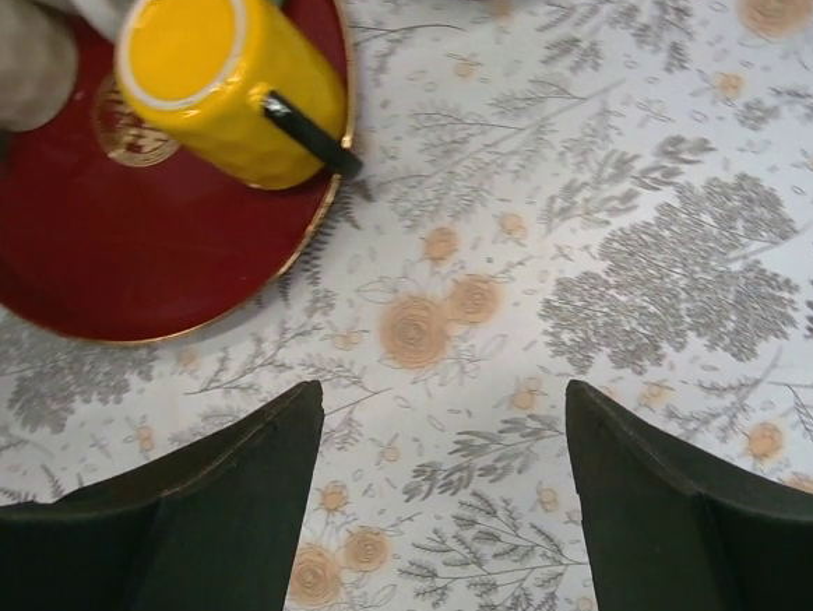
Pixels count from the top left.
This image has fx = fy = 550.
A vertical partition drawn in the image halfway between the mug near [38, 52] and the yellow cup splits the picture in two. Which part holds the mug: left or right?
[1] right
[2] left
-> 2
Would moving the yellow cup leftward in the camera view bring it horizontally closer to the mug?
[1] yes
[2] no
-> 1
